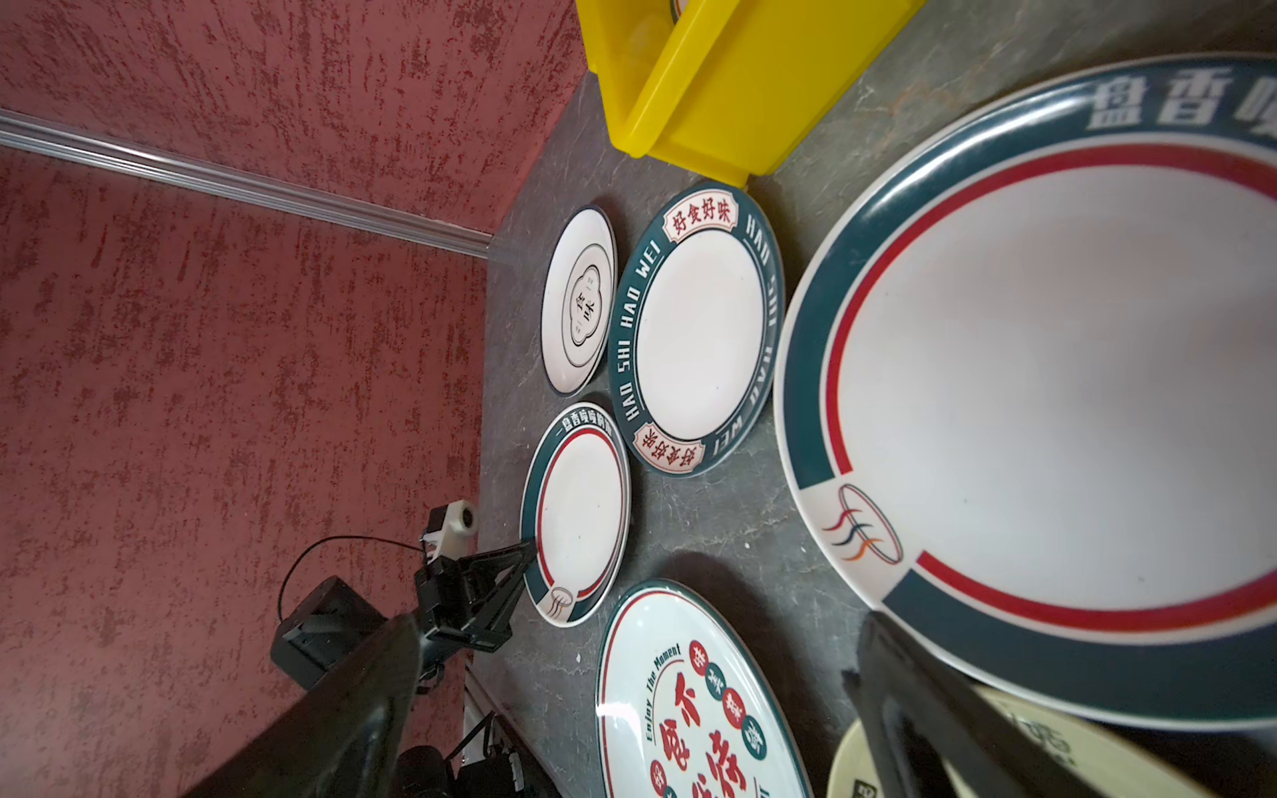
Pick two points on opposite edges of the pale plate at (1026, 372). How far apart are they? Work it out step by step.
Real size ≈ 17.8 cm
Edge pixels: (1026, 91), (1026, 695)
Size in the image = 695 − 91 = 604 px
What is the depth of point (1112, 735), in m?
0.121
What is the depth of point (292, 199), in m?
0.754
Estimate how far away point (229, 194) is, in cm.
71.8
